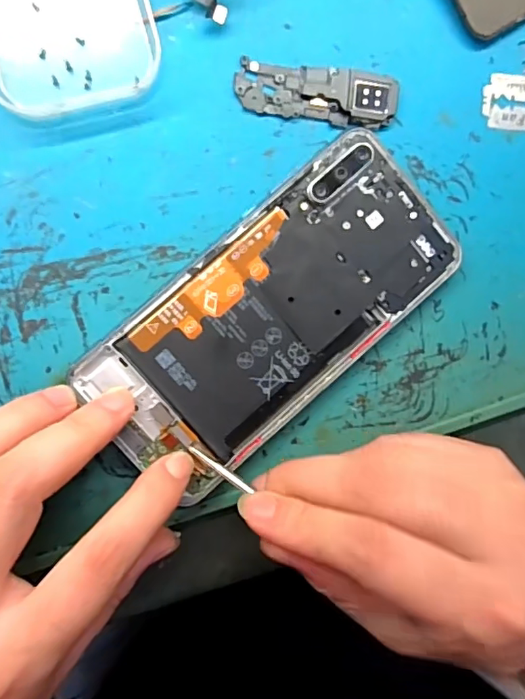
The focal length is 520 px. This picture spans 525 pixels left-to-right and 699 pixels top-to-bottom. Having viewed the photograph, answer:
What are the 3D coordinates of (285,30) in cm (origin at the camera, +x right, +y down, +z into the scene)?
(0.9, -12.6, 20.4)

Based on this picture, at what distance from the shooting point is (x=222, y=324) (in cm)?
20.3

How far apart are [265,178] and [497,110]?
0.103 m

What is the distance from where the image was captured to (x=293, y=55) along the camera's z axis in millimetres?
205

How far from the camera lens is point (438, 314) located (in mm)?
224

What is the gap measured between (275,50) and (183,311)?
0.109 meters

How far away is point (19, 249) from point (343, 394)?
0.140m

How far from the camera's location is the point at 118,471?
206mm

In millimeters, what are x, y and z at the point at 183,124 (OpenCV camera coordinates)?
(-31, -88, 201)

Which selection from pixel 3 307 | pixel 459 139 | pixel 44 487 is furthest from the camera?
pixel 459 139

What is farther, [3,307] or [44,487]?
[3,307]

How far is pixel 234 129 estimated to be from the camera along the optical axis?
20.4cm

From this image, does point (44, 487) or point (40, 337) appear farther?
point (40, 337)

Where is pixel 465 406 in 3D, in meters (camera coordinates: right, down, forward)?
(0.087, 0.024, 0.228)

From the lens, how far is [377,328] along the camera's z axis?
0.213 metres

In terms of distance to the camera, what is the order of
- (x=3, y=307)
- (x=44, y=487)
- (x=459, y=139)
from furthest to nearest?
(x=459, y=139) > (x=3, y=307) > (x=44, y=487)

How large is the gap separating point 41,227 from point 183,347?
7.0 cm

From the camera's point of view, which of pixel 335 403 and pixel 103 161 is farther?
pixel 335 403

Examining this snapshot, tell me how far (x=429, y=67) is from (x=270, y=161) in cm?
7.7

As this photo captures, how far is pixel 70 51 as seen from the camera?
19.0 cm

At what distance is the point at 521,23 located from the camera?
21.6cm

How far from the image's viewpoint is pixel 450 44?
214mm

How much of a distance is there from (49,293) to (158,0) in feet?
0.391
